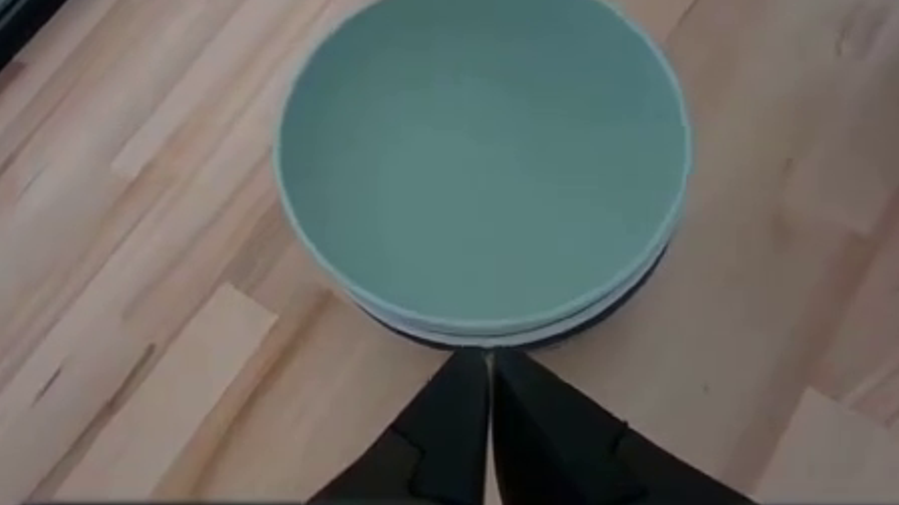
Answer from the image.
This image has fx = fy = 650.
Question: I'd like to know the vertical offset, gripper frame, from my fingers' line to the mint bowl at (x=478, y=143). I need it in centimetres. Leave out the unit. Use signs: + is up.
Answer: 1.0

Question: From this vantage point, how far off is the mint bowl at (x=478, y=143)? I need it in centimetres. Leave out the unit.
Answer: 28.4

